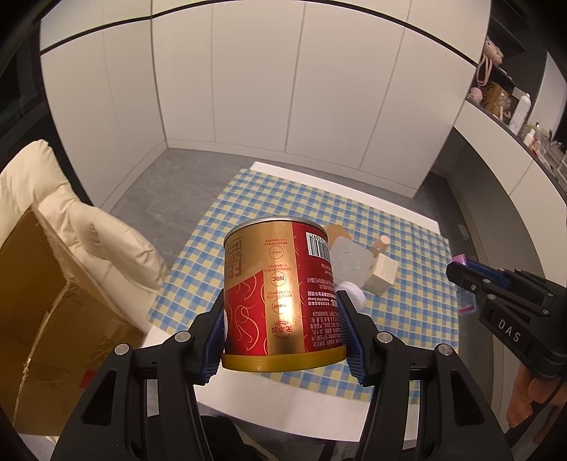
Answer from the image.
Between the point at (224, 330) and the point at (334, 140), the one closer to the camera is the point at (224, 330).
From where the picture was taken, the point at (281, 353) is about 73 millimeters away.
Looking through the camera, the point at (130, 167) is about 1065 millimeters away.
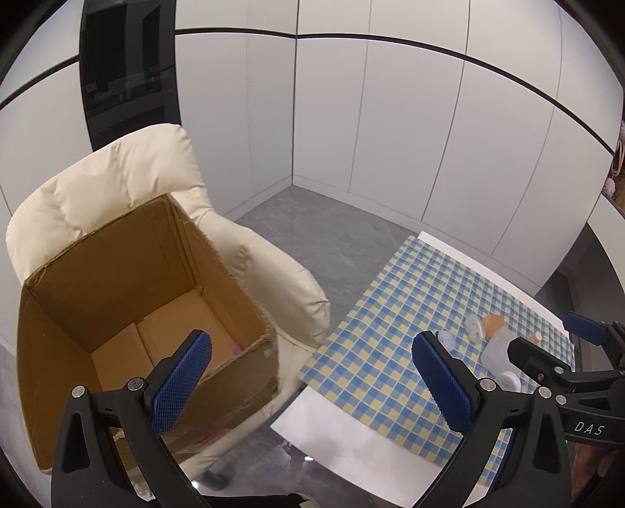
Between the point at (303, 135) and the point at (111, 236), the one closer to the camera is the point at (111, 236).
From where the picture was taken, the point at (274, 253) is about 371 millimeters away.
Looking through the camera, the point at (222, 159) is about 1023 millimeters away.
